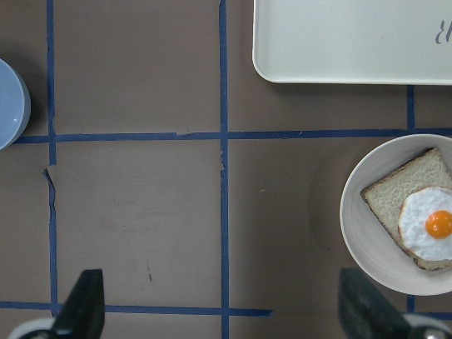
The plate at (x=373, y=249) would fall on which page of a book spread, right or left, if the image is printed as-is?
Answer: right
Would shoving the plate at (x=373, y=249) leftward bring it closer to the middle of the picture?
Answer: yes
